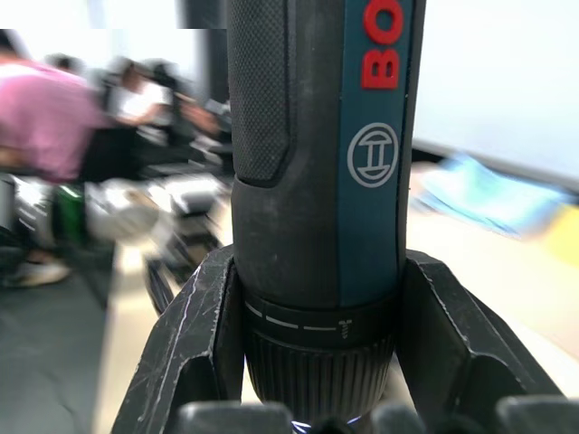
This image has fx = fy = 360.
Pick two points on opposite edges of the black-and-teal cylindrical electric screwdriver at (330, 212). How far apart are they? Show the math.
True size ≈ 3.4 cm
Edges: (232, 212), (405, 212)
Apparent size = 405 − 232 = 173 px
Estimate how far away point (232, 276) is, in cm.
7.3
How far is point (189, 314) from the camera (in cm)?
6.3
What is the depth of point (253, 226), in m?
0.07
